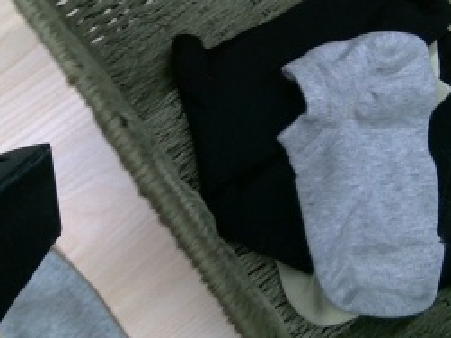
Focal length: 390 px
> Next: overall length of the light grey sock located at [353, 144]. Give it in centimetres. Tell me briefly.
close to 13.0 centimeters
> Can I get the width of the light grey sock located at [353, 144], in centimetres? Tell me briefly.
About 6.9 centimeters across.
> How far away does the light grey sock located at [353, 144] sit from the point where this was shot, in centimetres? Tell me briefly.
Its depth is about 19.3 centimeters.
